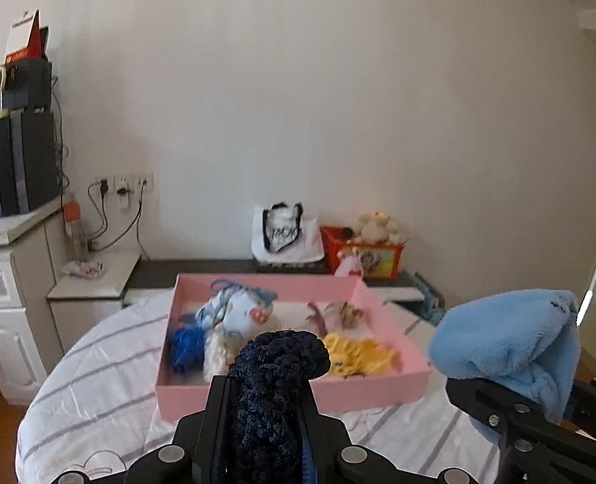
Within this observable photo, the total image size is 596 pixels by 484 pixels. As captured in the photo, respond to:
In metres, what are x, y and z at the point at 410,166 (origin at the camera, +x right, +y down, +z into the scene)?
(0.570, -0.393, 1.674)

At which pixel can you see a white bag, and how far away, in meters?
[284,235], 1.505 meters

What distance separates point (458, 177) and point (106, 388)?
1.86m

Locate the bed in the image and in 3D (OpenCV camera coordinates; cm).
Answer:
(104, 391), at (-24.1, 18.1, 35.6)

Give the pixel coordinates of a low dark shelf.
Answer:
[224, 266]

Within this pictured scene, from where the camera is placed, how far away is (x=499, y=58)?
1529 mm

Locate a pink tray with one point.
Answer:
(371, 391)

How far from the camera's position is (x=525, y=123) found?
1684 mm

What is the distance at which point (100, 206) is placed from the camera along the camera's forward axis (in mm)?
1442

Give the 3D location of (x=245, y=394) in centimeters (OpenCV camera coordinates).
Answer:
(-1.6, 4.8, 10.1)

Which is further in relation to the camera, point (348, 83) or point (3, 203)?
point (348, 83)

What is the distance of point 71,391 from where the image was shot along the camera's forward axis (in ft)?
1.12

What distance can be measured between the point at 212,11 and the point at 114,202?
0.99 meters

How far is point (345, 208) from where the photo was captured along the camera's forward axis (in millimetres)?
1690

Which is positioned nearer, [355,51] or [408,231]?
[355,51]

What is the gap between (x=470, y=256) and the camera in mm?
1926

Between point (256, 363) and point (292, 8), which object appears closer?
point (256, 363)

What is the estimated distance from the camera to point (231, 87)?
1.40 meters

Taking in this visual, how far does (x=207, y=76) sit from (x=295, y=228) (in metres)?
0.78

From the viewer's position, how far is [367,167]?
163.6 cm

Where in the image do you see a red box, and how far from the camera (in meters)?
(366, 249), 1.524 meters

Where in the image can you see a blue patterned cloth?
[235,306]

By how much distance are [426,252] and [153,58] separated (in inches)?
65.88
